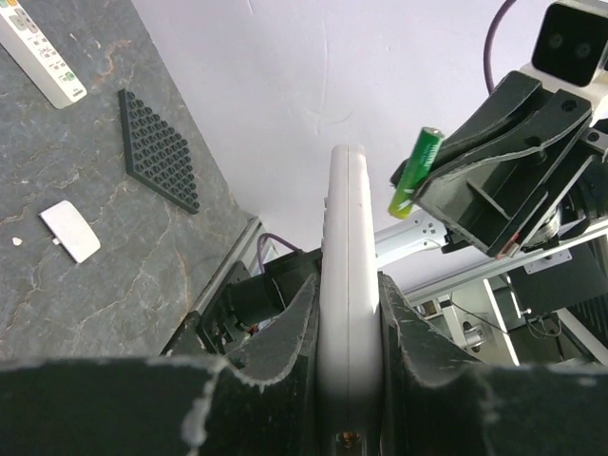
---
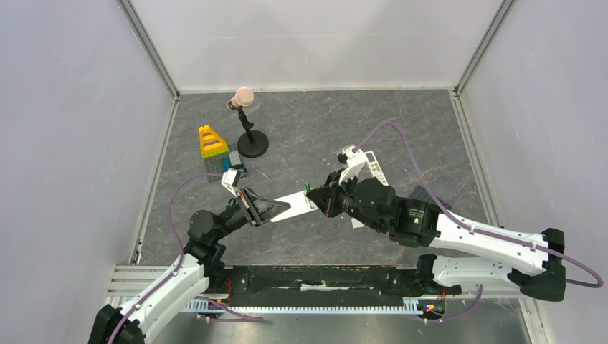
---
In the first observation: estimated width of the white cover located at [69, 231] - 3.4 cm.
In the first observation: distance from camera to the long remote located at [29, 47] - 35.4 cm.
